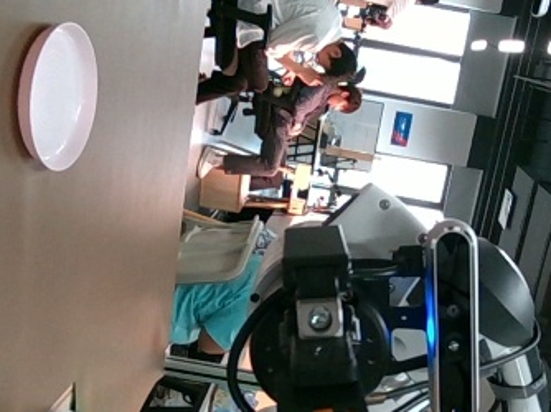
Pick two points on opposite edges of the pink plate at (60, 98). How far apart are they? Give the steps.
Real size: about 17.5 cm
Edges: (52, 170), (60, 24)
Apparent size = sqrt((60 - 52)^2 + (170 - 24)^2) = 146 px
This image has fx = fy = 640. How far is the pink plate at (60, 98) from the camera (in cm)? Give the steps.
Depth = focal length * real size / apparent size = 640 * 17.5 / 146 = 76.7 cm
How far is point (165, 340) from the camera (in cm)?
152.6
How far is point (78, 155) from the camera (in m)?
0.851
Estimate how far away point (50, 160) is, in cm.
77.8
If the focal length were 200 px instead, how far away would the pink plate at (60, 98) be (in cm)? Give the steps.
Depth = focal length * real size / apparent size = 200 * 17.5 / 146 = 24.0 cm
